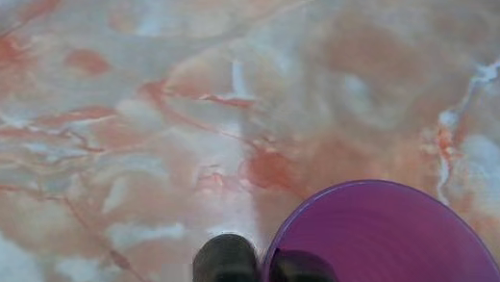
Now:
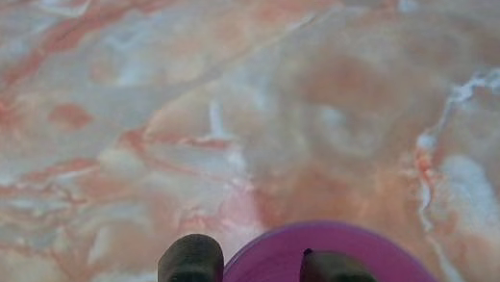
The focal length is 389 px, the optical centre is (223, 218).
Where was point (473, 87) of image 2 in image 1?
[498, 68]
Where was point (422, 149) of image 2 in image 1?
[444, 126]
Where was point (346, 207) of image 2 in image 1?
[365, 177]
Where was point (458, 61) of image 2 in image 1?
[485, 41]
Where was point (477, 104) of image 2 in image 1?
out of view
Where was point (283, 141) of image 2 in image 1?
[305, 107]
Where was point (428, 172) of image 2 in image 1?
[448, 150]
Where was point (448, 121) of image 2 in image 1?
[471, 101]
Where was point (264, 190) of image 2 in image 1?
[285, 153]
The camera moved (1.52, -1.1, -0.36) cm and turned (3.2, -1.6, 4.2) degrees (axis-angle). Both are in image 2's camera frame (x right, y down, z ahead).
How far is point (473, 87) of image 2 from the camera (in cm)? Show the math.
Match in image 1: (498, 68)
Lens distortion: small
Without the rotation = (498, 68) rotated by (-3.2, 1.6, -4.2) degrees = (497, 70)
Disparity in x = 497 − 473 = 24 px
Pixels from centre = 497 − 223 = 274 px
Depth = (focal length × move right − pixels from centre × move ahead) ÷ disparity = (389 × 1.52 − 274 × (-0.36)) ÷ 24 = (591.28 − (-98.64)) ÷ 24 = 689.92 ÷ 24 = 28.7 cm
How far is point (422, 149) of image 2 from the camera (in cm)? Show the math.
Match in image 1: (444, 126)
Lens distortion: small
Without the rotation = (444, 126) rotated by (-3.2, 1.6, -4.2) degrees = (449, 131)
Disparity in x = 449 − 422 = 27 px
Pixels from centre = 449 − 223 = 226 px
Depth = (focal length × move right − pixels from centre × move ahead) ÷ disparity = (389 × 1.52 − 226 × (-0.36)) ÷ 27 = (591.28 − (-81.36)) ÷ 27 = 672.64 ÷ 27 = 24.9 cm
